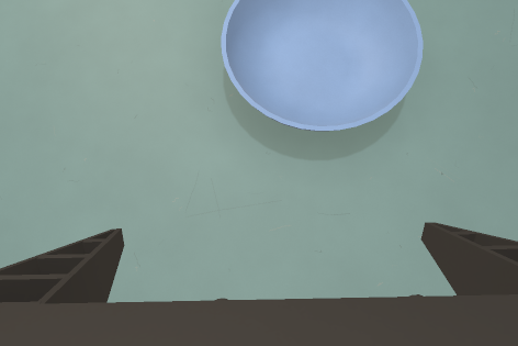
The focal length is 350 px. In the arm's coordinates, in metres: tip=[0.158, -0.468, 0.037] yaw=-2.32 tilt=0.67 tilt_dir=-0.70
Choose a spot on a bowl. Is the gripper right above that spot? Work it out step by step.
Bowl: pixel (322, 45)
Where the gripper would land if lowered straight down: (260, 258)
Gap right in the image ≈ 0.051 m
Gap up in the image ≈ 0.150 m
Image right, in the arm's axes = (cos(yaw), sin(yaw)) = (cos(-2.32), sin(-2.32)) = (-0.681, -0.732)
Image up, in the arm's axes = (-sin(yaw), cos(yaw)) = (0.732, -0.681)
Move = gap right × image right + gap up × image up = 0.051 × (-0.681, -0.732) + 0.150 × (0.732, -0.681) = (0.075, -0.139) m
Target = tip + move = (0.158, -0.468) + (0.075, -0.139) = (0.233, -0.607) m
Distance to move = √(0.075² + (-0.139)²) = 0.158 m
Lined up (within 0.02 m)? 0.158 ≥ 0.02, so no
